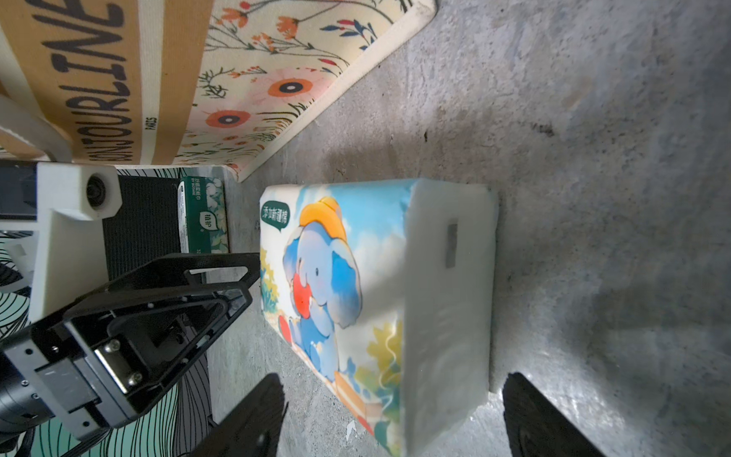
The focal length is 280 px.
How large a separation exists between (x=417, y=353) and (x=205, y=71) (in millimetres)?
193

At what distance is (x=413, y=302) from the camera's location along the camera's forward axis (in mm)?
89

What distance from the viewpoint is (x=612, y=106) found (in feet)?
0.29

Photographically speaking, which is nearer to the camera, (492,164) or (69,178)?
(492,164)

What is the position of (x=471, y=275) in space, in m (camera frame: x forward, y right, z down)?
(0.110, 0.043, 0.017)

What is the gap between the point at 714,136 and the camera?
0.07m

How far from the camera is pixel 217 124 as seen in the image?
0.808 ft

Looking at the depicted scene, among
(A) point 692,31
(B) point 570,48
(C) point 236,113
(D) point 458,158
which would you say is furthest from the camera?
(C) point 236,113

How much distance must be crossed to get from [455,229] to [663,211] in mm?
63

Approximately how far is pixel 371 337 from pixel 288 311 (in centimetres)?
7.1

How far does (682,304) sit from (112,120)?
0.32 metres

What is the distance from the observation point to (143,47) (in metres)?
0.15

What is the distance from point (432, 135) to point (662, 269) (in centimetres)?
10.5

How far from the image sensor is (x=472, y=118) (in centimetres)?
13.0

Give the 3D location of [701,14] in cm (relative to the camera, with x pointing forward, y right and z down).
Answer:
(7.3, 9.6, -5.7)

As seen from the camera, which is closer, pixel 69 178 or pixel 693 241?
pixel 693 241

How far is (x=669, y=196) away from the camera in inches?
3.12

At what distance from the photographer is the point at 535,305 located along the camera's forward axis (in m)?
0.11

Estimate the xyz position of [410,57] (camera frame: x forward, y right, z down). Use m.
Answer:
(0.159, 0.026, -0.090)

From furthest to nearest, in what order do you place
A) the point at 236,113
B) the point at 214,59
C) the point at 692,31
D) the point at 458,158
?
the point at 236,113
the point at 214,59
the point at 458,158
the point at 692,31

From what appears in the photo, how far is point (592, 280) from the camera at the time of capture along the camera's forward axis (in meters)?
0.10

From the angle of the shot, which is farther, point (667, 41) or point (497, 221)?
point (497, 221)

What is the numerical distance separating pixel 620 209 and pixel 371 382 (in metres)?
0.10
